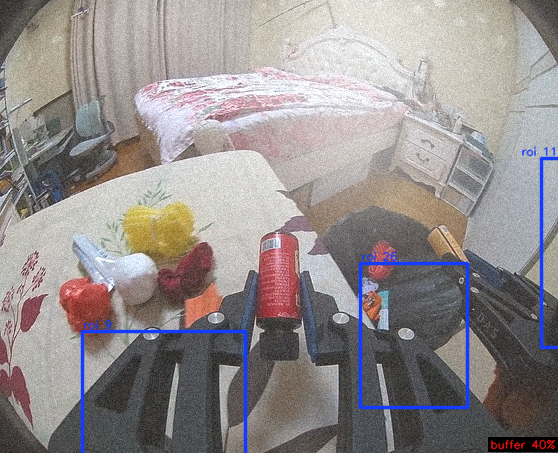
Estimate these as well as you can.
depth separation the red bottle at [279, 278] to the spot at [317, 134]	29.7 inches
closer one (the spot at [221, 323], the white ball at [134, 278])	The spot at [221, 323]
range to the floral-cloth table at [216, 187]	11.4 inches
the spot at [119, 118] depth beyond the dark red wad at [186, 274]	66.3 inches
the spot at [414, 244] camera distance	14.4 inches
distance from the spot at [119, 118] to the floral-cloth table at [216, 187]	108.2 inches
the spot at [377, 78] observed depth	63.6 inches
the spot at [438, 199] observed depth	56.7 inches
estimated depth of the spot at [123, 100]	69.0 inches
